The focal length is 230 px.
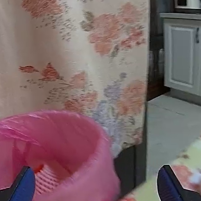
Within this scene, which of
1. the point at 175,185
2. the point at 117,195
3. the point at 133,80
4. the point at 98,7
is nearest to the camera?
the point at 175,185

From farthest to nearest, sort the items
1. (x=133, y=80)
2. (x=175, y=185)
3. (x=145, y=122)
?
(x=145, y=122), (x=133, y=80), (x=175, y=185)

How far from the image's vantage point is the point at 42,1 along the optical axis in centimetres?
41.9

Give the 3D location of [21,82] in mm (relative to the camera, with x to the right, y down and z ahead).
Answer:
(-173, -41, 477)

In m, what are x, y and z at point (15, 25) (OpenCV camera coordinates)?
(-0.176, -0.159, 0.431)

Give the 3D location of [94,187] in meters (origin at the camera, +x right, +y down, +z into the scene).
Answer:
(-0.007, 0.103, 0.256)

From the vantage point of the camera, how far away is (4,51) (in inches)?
17.06

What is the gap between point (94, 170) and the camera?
0.250 metres

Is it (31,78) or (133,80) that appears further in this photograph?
(133,80)

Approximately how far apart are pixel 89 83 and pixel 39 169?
0.235 m

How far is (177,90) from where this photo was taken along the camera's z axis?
6.728ft

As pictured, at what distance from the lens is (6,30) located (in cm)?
42.2

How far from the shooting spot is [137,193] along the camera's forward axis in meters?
0.300

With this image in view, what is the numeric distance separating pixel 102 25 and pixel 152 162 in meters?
0.965

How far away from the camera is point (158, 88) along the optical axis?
2.198 meters

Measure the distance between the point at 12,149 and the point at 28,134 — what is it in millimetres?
45

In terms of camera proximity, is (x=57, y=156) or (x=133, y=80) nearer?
(x=57, y=156)

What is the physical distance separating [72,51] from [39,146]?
211 mm

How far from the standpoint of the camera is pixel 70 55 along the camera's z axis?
0.477m

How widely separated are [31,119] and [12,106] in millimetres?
101

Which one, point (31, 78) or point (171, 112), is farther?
point (171, 112)

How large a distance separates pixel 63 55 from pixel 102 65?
0.144m

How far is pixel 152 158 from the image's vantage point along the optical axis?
4.336 feet
